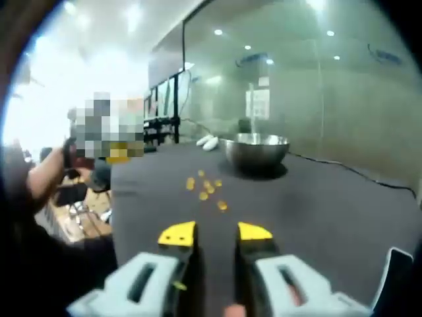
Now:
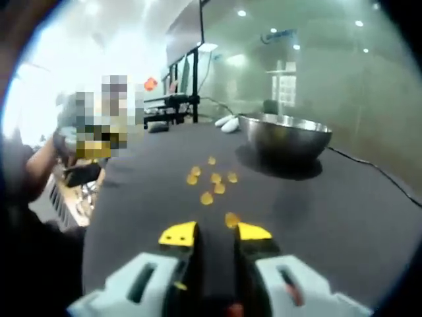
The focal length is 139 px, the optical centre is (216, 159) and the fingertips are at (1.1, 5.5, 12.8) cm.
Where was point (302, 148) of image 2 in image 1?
[267, 159]
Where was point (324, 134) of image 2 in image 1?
[284, 146]
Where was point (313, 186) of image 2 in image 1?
[283, 187]
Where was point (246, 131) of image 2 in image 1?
[224, 149]
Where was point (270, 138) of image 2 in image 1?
[243, 154]
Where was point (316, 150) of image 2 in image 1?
[278, 160]
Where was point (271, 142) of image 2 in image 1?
[244, 156]
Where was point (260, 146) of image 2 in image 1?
[236, 160]
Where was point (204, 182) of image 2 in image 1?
[198, 188]
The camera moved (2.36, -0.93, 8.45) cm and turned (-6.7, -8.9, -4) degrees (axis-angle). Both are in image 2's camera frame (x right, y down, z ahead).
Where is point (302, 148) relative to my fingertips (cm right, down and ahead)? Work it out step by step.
Match in image 1: (267, 159)
Lens distortion: too large to triangulate
Depth: about 17.8 cm
Right of the camera: about 12.8 cm
Down from the camera: about -1.6 cm
From the fingertips = (right, down, depth) - fingertips = (12.8, -1.6, 17.8) - (1.1, 5.5, 12.8) = (11.7, -7.1, 5.0) cm
Between the fingers? no
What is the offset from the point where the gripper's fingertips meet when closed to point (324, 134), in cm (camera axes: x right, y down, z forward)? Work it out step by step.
Match in image 1: (284, 146)
Lens distortion: too large to triangulate
Depth: about 16.1 cm
Right of the camera: about 16.2 cm
Down from the camera: about -3.8 cm
From the fingertips = (right, down, depth) - fingertips = (16.2, -3.8, 16.1) - (1.1, 5.5, 12.8) = (15.1, -9.3, 3.3) cm
Between the fingers? no
